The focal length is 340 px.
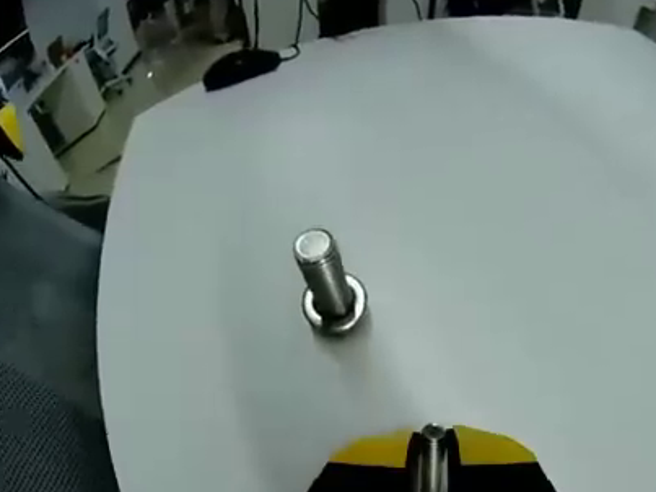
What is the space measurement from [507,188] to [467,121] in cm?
9.4

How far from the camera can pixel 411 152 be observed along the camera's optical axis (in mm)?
271

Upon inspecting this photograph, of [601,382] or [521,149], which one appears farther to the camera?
[521,149]

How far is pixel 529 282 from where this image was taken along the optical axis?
0.598ft

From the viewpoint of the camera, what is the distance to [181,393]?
0.187 meters

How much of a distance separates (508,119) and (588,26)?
589mm

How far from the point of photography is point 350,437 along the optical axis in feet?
0.507

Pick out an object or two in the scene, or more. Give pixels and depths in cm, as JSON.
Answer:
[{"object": "white table", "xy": [606, 214], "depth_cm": 20.0}, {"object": "threaded stud", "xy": [324, 279], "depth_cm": 15.2}]

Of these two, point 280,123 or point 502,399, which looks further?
point 280,123

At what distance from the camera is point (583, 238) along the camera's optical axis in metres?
0.192

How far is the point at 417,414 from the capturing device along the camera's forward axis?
15.4cm

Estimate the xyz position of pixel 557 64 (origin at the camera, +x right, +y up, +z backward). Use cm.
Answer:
(30.1, 27.4, -36.1)

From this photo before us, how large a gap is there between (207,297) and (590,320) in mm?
247

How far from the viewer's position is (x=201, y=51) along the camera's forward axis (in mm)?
3200

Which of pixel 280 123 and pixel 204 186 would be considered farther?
pixel 280 123

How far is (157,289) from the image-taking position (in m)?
0.239

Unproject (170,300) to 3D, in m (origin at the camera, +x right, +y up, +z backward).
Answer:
(-0.117, -0.035, -0.230)

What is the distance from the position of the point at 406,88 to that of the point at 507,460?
1.165 feet
